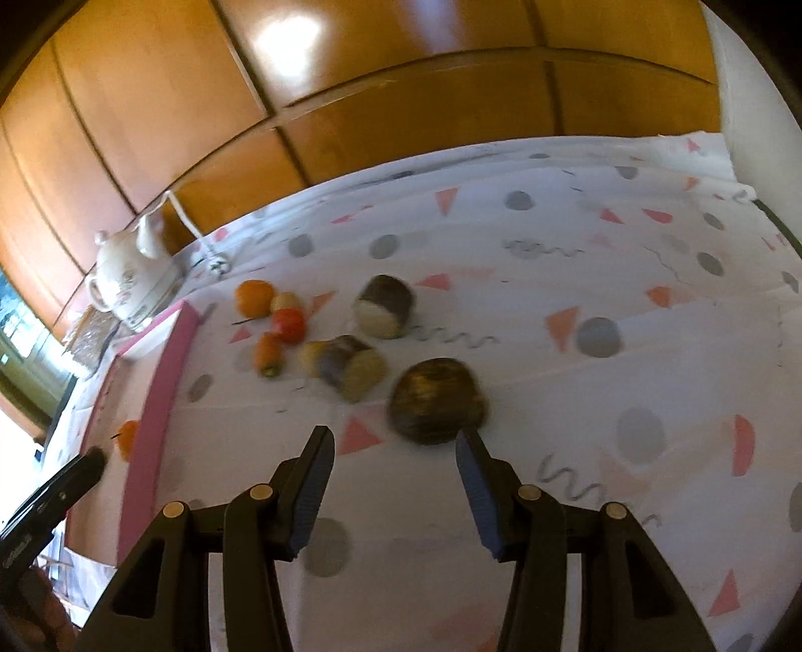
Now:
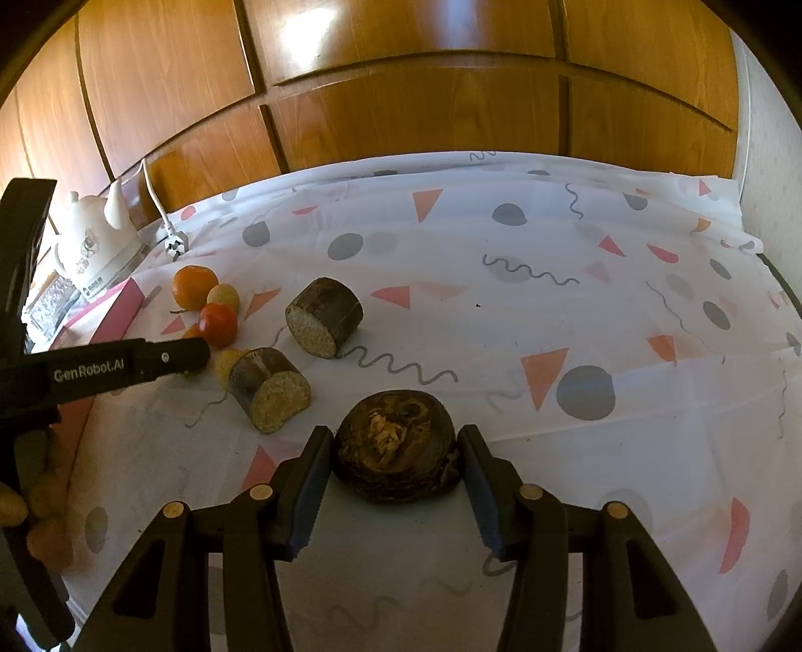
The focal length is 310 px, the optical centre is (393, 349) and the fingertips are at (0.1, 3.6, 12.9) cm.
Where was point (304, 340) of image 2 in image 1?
[371, 327]
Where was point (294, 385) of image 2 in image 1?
[373, 361]
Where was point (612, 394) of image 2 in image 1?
[618, 337]
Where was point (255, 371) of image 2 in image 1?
[341, 353]
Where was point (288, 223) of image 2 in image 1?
[329, 233]
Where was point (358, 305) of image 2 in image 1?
[410, 294]
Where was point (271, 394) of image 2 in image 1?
[356, 370]
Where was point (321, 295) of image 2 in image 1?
[382, 289]
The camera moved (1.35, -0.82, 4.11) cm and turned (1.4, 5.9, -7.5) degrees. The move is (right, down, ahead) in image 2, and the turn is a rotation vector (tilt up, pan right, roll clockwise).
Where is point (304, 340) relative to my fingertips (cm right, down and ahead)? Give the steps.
In image 1: (371, 327)
Lens distortion: too large to triangulate
Depth by eye ~ 16.1 cm
Right of the camera ~ -4.8 cm
Down from the camera ~ -0.5 cm
Offset = (right, down, depth) - fingertips = (-4.8, -0.5, 16.1) - (0.1, 3.6, 12.9) = (-4.9, -4.1, 3.2) cm
Between the fingers? no
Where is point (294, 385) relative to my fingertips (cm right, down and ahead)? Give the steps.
In image 1: (373, 361)
Lens distortion: too large to triangulate
Depth by eye ~ 13.1 cm
Right of the camera = (x - centre x) * depth / focal length = (294 - 393) * 13.1 / 310 = -4.2 cm
Down from the camera = (y - centre y) * depth / focal length = (385 - 349) * 13.1 / 310 = 1.5 cm
Offset = (right, down, depth) - fingertips = (-4.2, 1.5, 13.1) - (0.1, 3.6, 12.9) = (-4.3, -2.1, 0.2) cm
Between the fingers? no
